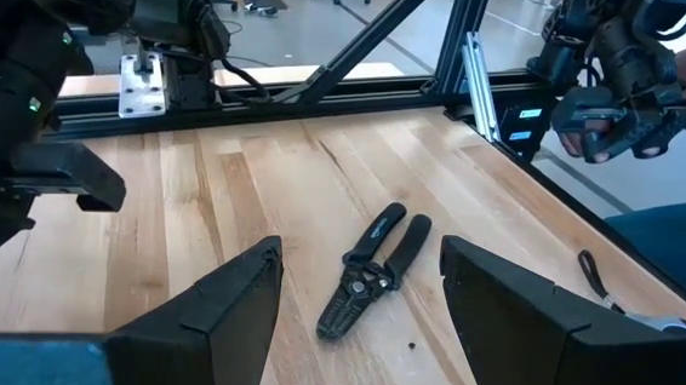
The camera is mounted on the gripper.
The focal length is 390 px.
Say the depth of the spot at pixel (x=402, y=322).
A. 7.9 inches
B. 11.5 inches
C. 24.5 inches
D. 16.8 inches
B. 11.5 inches

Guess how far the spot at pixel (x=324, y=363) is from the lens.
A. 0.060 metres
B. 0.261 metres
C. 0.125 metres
B. 0.261 metres

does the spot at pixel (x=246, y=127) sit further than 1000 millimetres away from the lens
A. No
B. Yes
A. No

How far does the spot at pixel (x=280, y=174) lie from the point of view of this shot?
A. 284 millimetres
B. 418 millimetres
B. 418 millimetres

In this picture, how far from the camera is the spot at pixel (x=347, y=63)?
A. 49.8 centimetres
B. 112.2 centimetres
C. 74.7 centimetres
A. 49.8 centimetres

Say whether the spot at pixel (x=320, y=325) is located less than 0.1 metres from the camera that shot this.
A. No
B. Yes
A. No

